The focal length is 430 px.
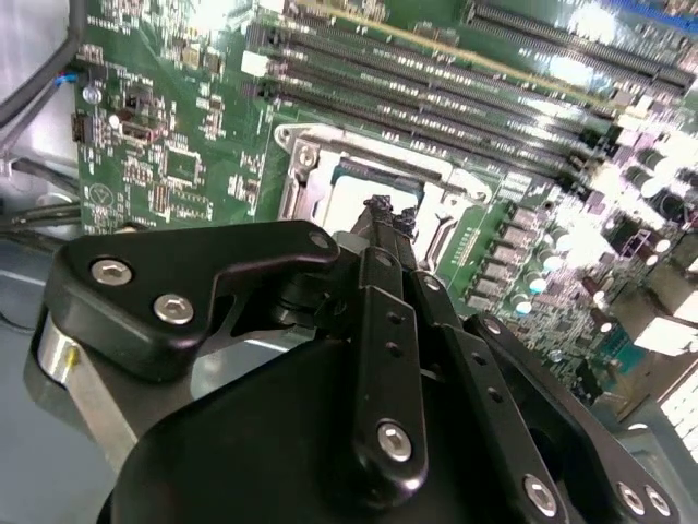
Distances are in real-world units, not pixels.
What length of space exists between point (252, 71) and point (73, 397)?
13.3 centimetres

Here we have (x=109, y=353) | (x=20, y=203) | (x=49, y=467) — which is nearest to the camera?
(x=109, y=353)

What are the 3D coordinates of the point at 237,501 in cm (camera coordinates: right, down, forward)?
(-1.4, 3.0, 5.3)

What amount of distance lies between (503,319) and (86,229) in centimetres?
23.1

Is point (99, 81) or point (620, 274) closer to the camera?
point (99, 81)

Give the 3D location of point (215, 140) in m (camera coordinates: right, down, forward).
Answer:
(-0.061, -0.055, 0.198)

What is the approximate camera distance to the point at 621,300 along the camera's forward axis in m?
0.22

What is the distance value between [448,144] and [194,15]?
11.7 cm

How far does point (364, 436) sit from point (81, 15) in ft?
0.64

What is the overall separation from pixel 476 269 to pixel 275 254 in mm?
149

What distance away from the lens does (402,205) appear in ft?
0.66

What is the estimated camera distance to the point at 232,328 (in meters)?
0.10

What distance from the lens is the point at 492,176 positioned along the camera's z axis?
196 mm

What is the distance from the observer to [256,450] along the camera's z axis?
6.0 centimetres

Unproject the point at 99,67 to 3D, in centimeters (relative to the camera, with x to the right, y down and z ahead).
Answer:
(-10.7, -8.3, 18.5)

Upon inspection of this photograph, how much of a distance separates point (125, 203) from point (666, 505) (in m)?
0.23

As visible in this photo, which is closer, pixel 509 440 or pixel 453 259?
pixel 509 440

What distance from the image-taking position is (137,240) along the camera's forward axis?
0.08 meters

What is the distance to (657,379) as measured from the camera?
21.4cm

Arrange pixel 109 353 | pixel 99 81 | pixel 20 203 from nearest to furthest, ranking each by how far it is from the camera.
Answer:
pixel 109 353 < pixel 99 81 < pixel 20 203

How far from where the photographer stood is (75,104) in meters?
0.20

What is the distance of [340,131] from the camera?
0.622 ft

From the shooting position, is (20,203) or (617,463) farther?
(20,203)
